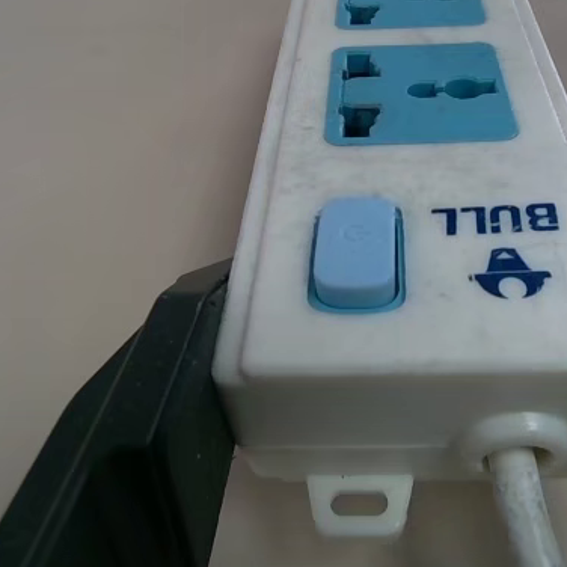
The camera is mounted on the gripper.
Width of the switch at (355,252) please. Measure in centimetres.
1.1cm
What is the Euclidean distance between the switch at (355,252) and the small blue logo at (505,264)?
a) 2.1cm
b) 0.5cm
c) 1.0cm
a
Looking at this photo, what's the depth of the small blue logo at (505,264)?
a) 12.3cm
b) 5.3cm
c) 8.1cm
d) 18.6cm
c
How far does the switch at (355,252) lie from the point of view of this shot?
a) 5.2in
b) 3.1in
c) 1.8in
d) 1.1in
b
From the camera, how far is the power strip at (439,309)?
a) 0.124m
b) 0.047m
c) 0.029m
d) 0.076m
d
